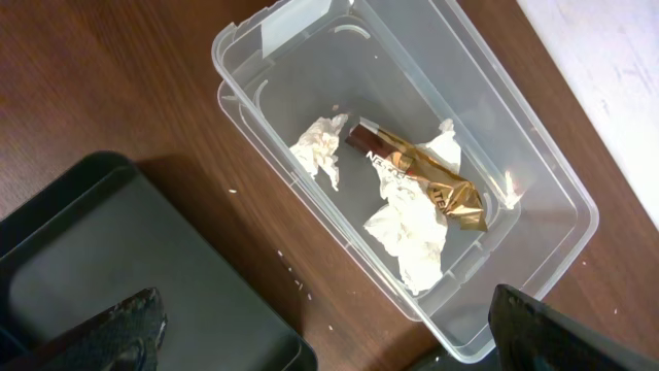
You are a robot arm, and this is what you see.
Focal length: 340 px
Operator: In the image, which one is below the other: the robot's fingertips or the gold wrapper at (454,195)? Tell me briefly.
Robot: The robot's fingertips appear below the gold wrapper at (454,195) in the image.
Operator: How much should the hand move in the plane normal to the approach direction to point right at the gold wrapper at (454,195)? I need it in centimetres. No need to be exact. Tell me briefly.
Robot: Shift 12 cm right and 8 cm down.
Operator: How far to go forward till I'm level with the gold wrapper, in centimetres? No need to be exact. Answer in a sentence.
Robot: For the fingertips to be even with the gold wrapper, the arm must advance 22 cm.
